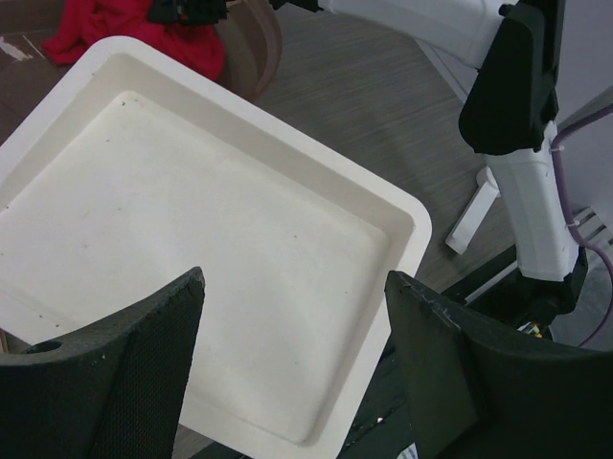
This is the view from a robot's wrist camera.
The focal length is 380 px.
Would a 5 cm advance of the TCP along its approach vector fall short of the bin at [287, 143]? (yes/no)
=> yes
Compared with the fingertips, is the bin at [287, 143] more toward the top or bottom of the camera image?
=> top
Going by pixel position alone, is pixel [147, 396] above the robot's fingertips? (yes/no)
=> no
